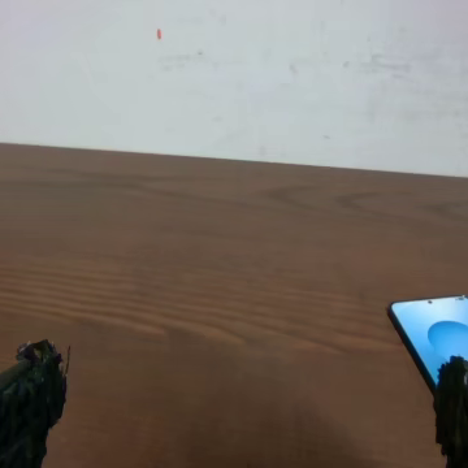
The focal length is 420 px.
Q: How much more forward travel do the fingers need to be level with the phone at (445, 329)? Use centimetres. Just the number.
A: 19.4
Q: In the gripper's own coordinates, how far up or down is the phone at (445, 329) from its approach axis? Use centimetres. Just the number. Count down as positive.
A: +14.1
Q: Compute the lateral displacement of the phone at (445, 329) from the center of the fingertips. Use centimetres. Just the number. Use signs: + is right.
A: +15.4
